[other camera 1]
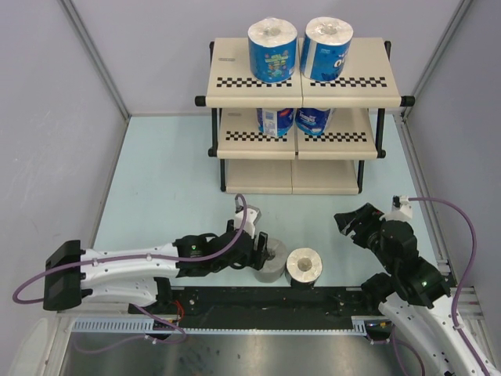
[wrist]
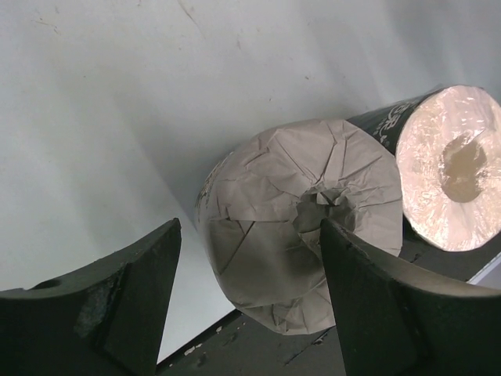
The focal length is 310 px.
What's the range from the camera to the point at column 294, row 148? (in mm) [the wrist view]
roughly 138 mm
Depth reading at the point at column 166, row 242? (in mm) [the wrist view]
roughly 125 mm
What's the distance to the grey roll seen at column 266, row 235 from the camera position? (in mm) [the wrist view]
roughly 132 mm
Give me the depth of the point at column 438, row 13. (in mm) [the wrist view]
roughly 300 mm
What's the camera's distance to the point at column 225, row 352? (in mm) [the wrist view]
roughly 240 mm
